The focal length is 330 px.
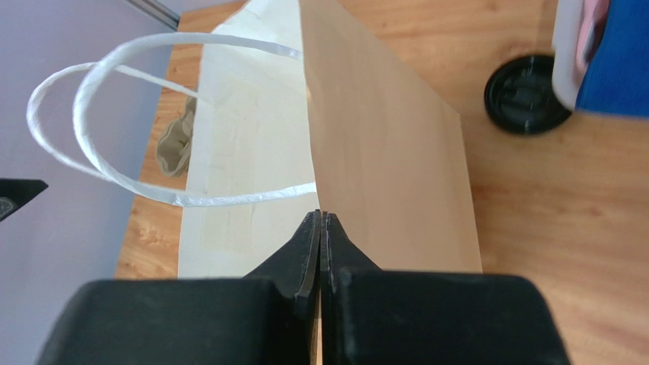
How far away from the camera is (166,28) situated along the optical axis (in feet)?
2.68

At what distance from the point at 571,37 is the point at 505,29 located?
14.7cm

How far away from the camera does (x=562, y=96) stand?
278 mm

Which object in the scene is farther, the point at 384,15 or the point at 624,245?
the point at 384,15

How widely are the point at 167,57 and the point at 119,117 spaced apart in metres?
0.19

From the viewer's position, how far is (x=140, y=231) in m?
0.73

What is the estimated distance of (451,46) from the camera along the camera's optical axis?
442mm

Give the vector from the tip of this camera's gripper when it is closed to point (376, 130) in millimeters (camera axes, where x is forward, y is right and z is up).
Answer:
(52, 35, 49)

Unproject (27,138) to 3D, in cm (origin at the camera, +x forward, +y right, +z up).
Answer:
(63.7, -57.7, 8.4)

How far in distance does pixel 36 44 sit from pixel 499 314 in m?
0.87

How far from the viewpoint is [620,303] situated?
1.029ft

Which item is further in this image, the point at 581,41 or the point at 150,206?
the point at 150,206

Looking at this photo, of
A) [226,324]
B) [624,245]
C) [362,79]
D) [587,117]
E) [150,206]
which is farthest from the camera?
[150,206]

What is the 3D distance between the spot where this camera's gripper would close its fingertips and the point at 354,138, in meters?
0.05

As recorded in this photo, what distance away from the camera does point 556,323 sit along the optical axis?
335mm

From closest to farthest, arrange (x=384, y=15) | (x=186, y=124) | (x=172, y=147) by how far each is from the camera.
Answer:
(x=384, y=15) < (x=186, y=124) < (x=172, y=147)

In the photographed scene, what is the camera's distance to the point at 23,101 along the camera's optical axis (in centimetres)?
62.5

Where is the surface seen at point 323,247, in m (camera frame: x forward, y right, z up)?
(0.101, 0.001, -0.020)

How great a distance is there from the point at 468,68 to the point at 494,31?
0.05 meters

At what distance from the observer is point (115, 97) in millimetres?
741

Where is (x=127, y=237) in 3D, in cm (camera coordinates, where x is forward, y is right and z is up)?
(76.0, -45.3, -13.1)

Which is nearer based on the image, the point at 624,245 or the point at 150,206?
the point at 624,245

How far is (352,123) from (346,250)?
101 millimetres

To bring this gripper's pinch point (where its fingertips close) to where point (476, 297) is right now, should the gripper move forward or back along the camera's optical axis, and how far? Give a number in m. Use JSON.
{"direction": "back", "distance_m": 0.117}

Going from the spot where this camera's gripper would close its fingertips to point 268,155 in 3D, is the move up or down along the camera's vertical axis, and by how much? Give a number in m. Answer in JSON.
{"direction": "up", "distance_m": 0.039}

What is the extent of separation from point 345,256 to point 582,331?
0.37 metres

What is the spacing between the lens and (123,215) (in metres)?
0.80
